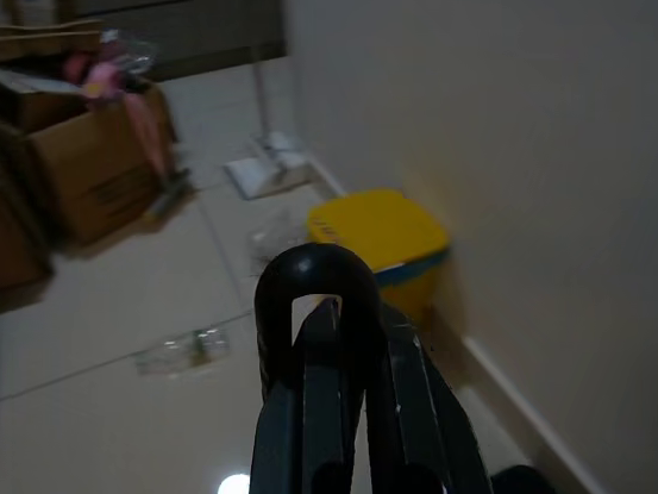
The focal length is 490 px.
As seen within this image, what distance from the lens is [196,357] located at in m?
0.954

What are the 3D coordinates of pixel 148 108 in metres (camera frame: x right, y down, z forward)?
(-0.439, -0.335, 1.161)

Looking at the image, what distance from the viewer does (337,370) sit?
0.078 meters

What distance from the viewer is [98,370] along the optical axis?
3.053 feet

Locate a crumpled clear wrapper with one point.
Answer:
(180, 349)

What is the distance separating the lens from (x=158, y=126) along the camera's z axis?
119.4cm

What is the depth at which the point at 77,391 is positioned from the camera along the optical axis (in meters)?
0.901

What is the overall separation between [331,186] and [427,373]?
1.163 m

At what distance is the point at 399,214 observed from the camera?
0.889 meters

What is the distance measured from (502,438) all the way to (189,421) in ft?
1.827

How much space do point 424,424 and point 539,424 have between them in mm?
807

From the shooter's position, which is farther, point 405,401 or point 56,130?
point 56,130

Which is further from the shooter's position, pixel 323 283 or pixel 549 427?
pixel 549 427

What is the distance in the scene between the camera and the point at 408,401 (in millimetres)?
72

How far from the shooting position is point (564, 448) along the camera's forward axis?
735mm

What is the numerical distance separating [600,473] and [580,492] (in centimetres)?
5.3

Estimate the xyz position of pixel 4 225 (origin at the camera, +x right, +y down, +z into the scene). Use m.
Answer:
(-0.675, -0.045, 0.983)
